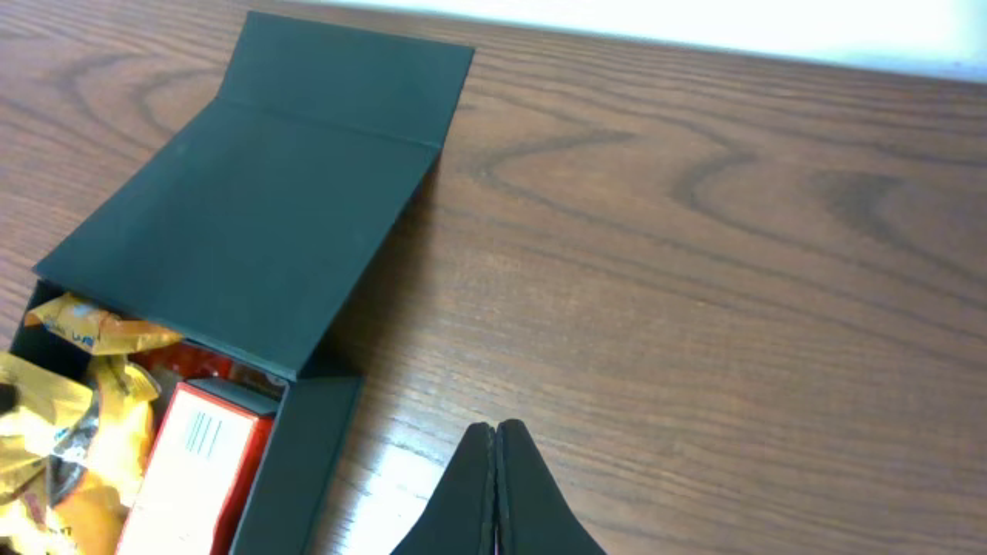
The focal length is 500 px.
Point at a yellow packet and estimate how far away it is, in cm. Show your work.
Position in the image: (104, 333)
Opposite edges: (94, 353), (109, 312)
Span in pixels = √((109 − 94)² + (353 − 312)²) = 44 px
Physical span ≈ 2.5 cm
Distance from the camera = focal length × physical span / span in pixels = 500 × 2.5 / 44 = 28.4 cm
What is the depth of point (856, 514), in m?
0.264
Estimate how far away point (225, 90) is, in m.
0.399
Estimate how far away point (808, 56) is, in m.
0.306
